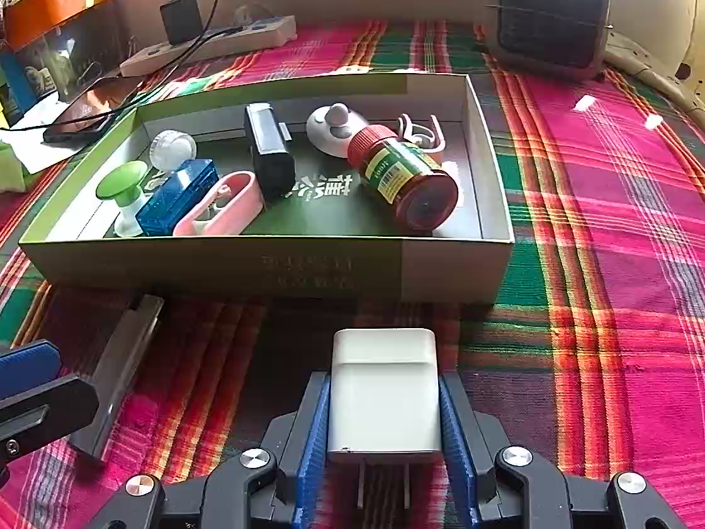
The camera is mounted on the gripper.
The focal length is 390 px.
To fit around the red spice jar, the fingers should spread 0.026 m.
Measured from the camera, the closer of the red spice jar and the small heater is the red spice jar.
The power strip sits 0.373 m from the camera.
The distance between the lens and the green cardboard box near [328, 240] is 0.126 m.
